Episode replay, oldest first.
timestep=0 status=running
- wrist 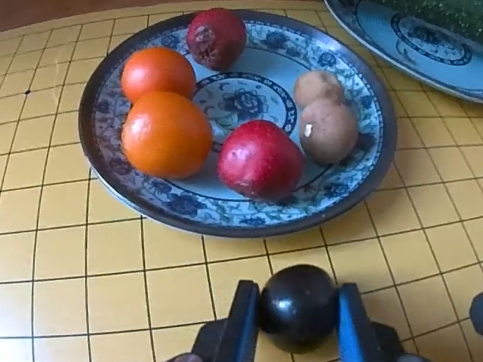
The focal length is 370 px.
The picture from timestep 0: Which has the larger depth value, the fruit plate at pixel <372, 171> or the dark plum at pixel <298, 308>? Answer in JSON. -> {"answer": "fruit plate"}
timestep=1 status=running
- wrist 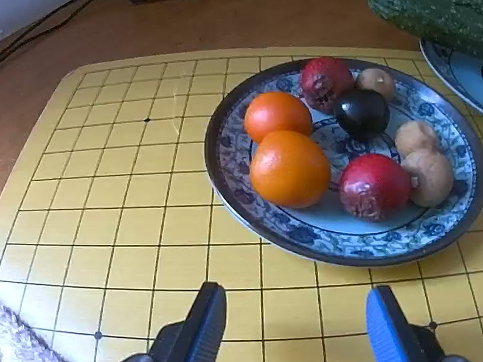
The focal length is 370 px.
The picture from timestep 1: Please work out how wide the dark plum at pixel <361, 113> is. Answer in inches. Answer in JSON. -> {"answer_in": 1.2}
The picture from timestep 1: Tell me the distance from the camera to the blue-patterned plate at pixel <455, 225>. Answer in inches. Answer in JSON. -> {"answer_in": 6.2}
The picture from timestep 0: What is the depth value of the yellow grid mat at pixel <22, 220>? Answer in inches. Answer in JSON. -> {"answer_in": 5.0}
